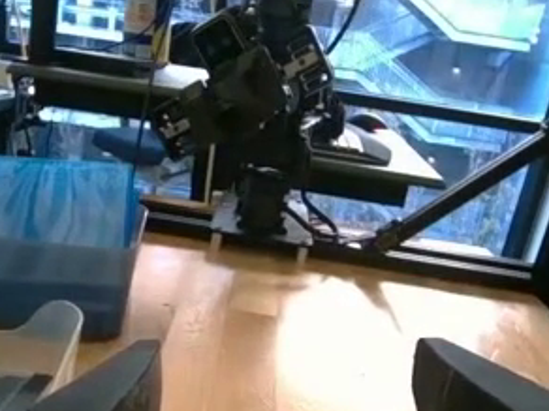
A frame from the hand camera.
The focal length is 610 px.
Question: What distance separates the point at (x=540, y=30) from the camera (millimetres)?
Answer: 3415 mm or so.

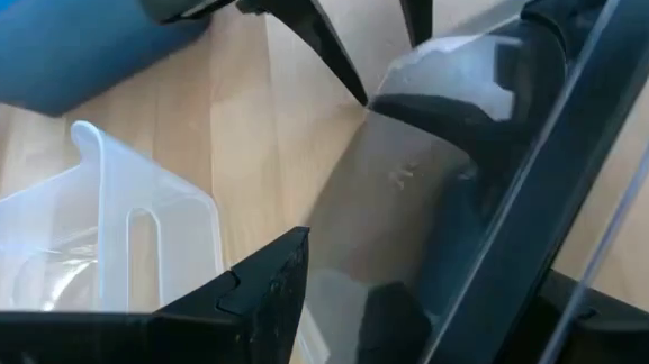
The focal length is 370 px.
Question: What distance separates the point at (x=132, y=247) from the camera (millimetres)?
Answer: 237 mm or so.

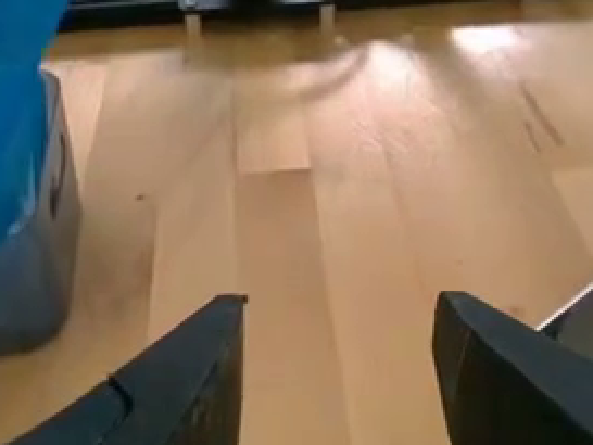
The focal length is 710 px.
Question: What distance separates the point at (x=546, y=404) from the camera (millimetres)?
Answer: 72 mm or so.

